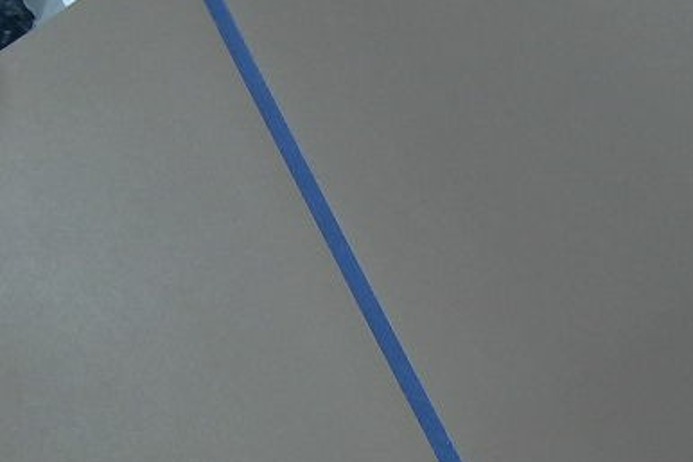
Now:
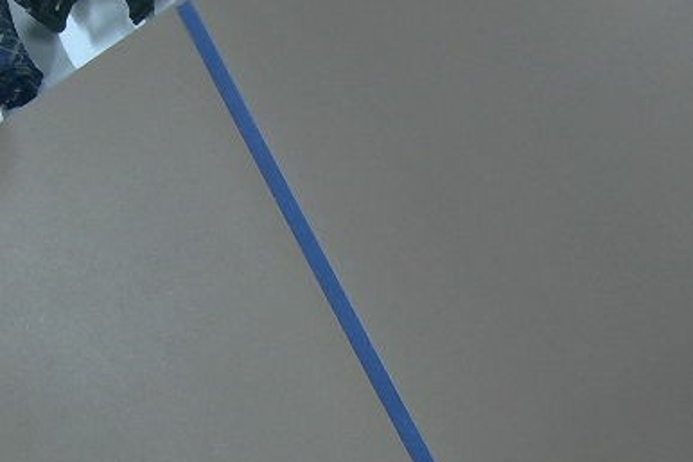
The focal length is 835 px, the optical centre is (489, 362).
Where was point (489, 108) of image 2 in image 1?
[499, 50]
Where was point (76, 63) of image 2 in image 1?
[68, 2]
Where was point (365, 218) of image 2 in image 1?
[368, 162]
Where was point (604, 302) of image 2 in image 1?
[615, 253]
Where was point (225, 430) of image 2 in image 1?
[221, 380]
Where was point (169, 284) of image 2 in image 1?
[164, 229]
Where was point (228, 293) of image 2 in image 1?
[226, 239]
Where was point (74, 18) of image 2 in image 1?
out of view
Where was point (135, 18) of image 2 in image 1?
out of view
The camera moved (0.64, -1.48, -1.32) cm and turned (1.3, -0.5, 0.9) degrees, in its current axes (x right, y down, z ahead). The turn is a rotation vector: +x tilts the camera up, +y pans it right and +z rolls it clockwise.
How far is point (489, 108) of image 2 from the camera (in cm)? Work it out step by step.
In image 1: (499, 50)
Lens distortion: small
Corrected for the turn = (499, 50) rotated by (-1.3, 0.5, -0.9) degrees = (501, 71)
Shift in y = 71 − 108 = -37 px
Pixels from centre = 71 − 362 = -291 px
Depth = (focal length × move down − pixels from centre × move ahead) ÷ shift = (835 × (-1.48) − (-291) × (-1.32)) ÷ (-37) = (-1235.8 − 384.12) ÷ (-37) = -1619.92 ÷ (-37) = 43.8 cm
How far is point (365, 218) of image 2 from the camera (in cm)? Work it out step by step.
In image 1: (368, 162)
Lens distortion: small
Corrected for the turn = (368, 162) rotated by (-1.3, 0.5, -0.9) degrees = (373, 184)
Shift in y = 184 − 218 = -34 px
Pixels from centre = 184 − 362 = -178 px
Depth = (focal length × move down − pixels from centre × move ahead) ÷ shift = (835 × (-1.48) − (-178) × (-1.32)) ÷ (-34) = (-1235.8 − 234.96) ÷ (-34) = -1470.76 ÷ (-34) = 43.3 cm
